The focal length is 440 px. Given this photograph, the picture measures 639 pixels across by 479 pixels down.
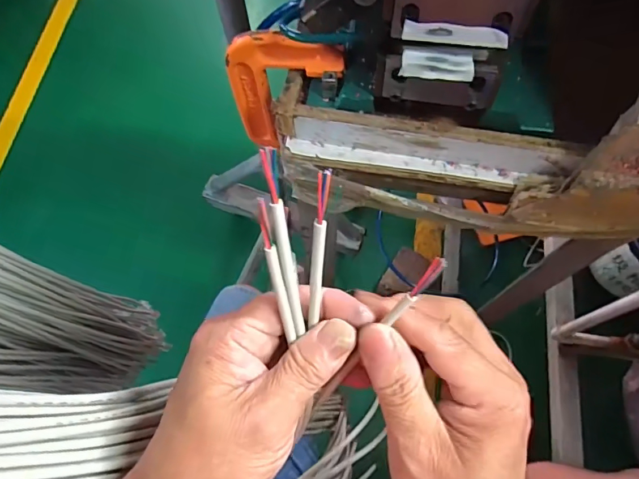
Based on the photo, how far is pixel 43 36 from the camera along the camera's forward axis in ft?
4.408

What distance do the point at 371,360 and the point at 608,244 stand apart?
0.955 ft

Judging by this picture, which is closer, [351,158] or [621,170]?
[621,170]

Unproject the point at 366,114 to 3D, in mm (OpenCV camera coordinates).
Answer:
(34, -92, 327)

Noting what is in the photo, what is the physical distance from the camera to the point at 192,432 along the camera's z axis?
0.647ft

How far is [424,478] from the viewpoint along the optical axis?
0.658ft

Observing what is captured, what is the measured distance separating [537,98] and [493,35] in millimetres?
94

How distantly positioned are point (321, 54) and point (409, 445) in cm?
26.0

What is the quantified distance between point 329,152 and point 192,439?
0.227 m

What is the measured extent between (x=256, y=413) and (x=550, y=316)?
2.955ft

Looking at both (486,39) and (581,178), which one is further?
(581,178)

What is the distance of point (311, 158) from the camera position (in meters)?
0.348

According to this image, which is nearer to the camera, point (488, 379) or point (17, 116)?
point (488, 379)

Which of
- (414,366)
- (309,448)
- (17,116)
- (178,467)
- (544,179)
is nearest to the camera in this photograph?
(178,467)

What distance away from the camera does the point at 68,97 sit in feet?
4.374

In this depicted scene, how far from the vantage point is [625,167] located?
0.282 meters

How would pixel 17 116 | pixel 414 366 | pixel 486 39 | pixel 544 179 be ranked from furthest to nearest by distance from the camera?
pixel 17 116 > pixel 544 179 > pixel 486 39 > pixel 414 366

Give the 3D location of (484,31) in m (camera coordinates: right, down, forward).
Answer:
(0.093, -0.117, 0.250)

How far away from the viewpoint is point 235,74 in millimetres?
351

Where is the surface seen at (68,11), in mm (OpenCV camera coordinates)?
(-778, -708, 1375)

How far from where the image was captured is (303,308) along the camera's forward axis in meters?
0.226

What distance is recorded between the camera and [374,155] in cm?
34.6

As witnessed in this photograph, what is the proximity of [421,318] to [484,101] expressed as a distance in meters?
0.161
